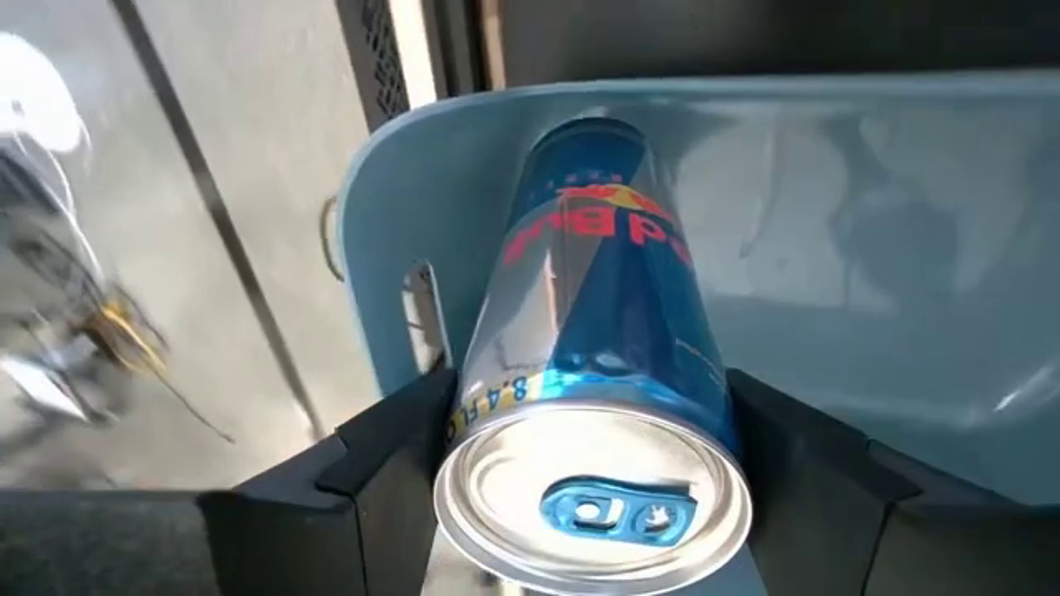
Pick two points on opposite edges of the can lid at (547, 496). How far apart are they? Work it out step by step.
True span ~ 4.8 cm
Opposite edges: (434, 496), (749, 496)
Span in pixels = 749 - 434 = 315 px
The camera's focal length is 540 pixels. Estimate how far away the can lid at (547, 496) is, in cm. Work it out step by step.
Distance = focal length * true span / span in pixels = 540 * 4.8 / 315 = 8.2 cm
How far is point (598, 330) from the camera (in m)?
0.084
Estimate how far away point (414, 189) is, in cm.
17.0
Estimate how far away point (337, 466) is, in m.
0.065
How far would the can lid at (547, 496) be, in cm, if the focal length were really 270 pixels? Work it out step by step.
Distance = focal length * true span / span in pixels = 270 * 4.8 / 315 = 4.1 cm
